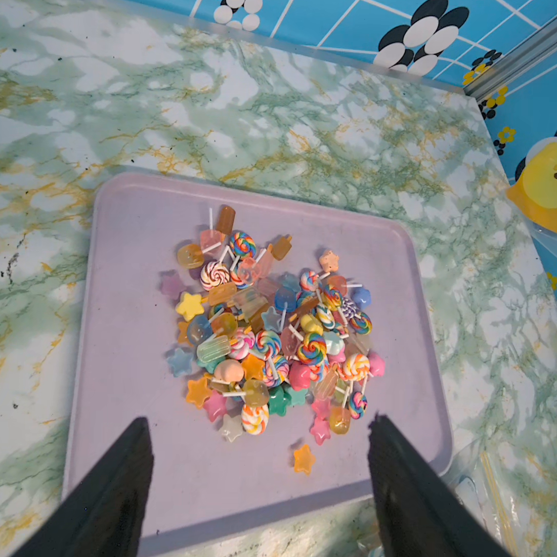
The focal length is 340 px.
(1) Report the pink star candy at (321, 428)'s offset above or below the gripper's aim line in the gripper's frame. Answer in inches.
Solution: down by 8.3 in
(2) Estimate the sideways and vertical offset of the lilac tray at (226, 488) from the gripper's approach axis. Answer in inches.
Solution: left by 0.9 in, down by 8.1 in
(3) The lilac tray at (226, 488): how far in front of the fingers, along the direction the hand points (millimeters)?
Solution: 101 mm
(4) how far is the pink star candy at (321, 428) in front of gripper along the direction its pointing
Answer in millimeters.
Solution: 156 mm
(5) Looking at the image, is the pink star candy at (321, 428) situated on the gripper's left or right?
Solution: right
